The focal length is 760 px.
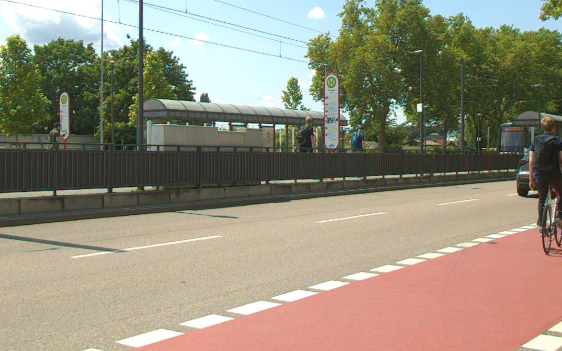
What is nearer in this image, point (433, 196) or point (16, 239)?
point (16, 239)

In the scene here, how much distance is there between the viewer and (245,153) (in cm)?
1942

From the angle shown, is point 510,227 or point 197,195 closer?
point 510,227

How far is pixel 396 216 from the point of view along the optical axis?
16.1 metres

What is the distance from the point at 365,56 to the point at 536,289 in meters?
68.9

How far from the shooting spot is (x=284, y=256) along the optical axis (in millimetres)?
10052

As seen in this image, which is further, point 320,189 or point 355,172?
point 355,172

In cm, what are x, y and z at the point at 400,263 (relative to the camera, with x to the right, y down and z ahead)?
(152, 106, 976)

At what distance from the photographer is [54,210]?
14095 millimetres

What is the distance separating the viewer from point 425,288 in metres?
8.01

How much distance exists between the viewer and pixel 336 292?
7.79 meters

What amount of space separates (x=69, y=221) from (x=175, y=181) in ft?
12.4

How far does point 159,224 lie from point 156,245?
2751 millimetres

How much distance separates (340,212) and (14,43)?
3945 cm

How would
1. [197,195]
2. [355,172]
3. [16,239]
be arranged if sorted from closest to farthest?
[16,239] → [197,195] → [355,172]

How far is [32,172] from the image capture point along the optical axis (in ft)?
45.4

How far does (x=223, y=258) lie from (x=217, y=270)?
83 cm

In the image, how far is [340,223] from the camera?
47.5 feet

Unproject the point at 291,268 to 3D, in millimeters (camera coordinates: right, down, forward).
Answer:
(121, 1051, 9174)

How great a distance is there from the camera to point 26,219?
1299cm

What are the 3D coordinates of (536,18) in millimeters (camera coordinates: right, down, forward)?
(15461, -9081, 45929)

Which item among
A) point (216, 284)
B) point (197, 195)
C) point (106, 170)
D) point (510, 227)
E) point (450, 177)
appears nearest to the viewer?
point (216, 284)

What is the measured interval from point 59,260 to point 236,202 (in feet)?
28.9
